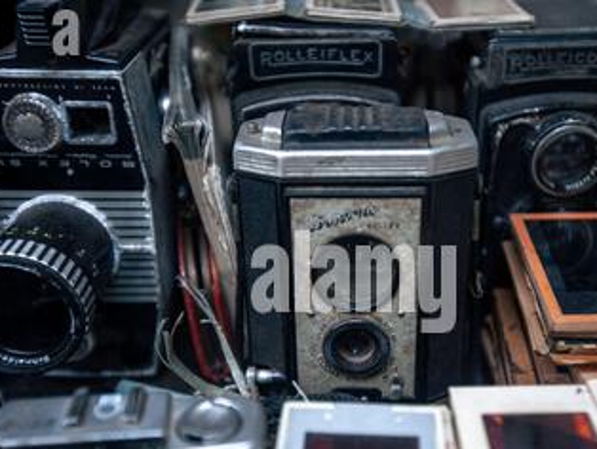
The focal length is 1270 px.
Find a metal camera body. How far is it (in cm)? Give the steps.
Position in the image: (90, 179)
Edge pixels: (37, 12), (90, 373)
Size in the image = √((90 - 37)² + (373 - 12)²) = 365 px
True size ≈ 13.9 cm
Distance from the camera = focal length · true size / size in the image = 1270 · 13.9 / 365 = 48.4 cm
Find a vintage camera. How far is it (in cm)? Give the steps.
Position in the image: (352, 215)
Edge pixels: (341, 105), (371, 394)
Size in the image = √((371 - 341)² + (394 - 105)²) = 291 px
True size ≈ 10.3 cm
Distance from the camera = focal length · true size / size in the image = 1270 · 10.3 / 291 = 45.0 cm
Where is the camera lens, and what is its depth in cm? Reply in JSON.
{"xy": [38, 284], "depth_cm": 46.1}
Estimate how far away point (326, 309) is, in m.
0.47
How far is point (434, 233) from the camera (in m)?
0.46
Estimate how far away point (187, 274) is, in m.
0.53
